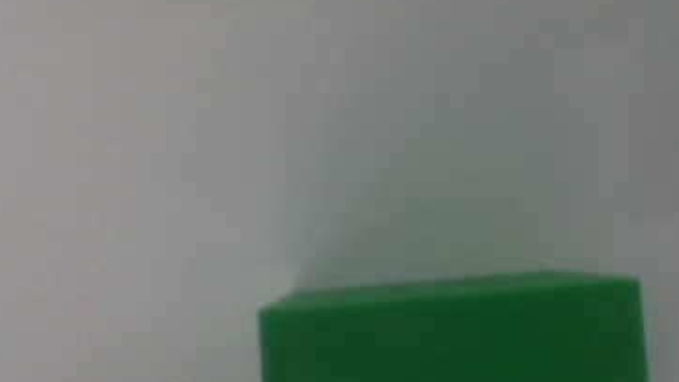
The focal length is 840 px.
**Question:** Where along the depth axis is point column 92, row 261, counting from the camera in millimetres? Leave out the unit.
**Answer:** 169

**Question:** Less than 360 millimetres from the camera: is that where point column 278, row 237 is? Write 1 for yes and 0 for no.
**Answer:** 1

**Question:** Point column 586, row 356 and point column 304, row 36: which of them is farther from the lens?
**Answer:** point column 304, row 36

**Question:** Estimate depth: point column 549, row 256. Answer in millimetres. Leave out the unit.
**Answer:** 164

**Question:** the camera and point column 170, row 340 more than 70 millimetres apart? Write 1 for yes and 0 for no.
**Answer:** 1

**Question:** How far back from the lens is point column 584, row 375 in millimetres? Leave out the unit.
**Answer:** 115

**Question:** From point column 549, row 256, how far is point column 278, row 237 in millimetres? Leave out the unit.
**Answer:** 54

